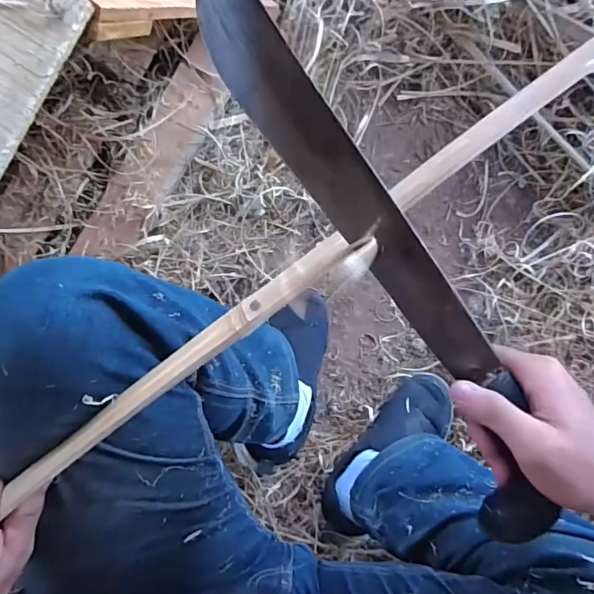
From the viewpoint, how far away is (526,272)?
689 millimetres

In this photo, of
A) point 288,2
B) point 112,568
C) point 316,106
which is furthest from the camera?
point 288,2

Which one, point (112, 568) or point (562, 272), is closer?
point (112, 568)

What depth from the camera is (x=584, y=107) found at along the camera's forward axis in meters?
0.685

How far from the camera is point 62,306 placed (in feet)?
0.951

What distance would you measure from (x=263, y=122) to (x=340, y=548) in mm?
591

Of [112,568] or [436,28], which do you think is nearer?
[112,568]

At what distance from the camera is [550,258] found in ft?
2.211

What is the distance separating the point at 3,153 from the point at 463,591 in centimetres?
50.9

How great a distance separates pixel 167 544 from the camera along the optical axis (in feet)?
1.219

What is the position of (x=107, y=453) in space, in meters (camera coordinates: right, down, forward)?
(-0.123, 0.102, 0.312)

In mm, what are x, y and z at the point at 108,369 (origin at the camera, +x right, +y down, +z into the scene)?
(-118, 46, 302)

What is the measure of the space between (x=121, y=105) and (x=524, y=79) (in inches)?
23.36

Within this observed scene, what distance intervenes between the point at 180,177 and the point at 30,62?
0.311 meters

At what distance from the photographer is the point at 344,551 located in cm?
64.6

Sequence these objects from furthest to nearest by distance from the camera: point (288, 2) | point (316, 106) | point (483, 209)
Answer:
point (483, 209) → point (288, 2) → point (316, 106)

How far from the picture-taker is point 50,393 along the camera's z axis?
0.294 metres

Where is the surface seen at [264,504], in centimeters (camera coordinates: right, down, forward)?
(-4.4, 28.2, 64.2)

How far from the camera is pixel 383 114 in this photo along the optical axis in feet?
2.451

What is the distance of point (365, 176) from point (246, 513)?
0.349 m

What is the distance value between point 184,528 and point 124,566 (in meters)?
0.051

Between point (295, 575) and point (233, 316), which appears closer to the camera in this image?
point (233, 316)

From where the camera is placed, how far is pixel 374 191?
25.8 cm
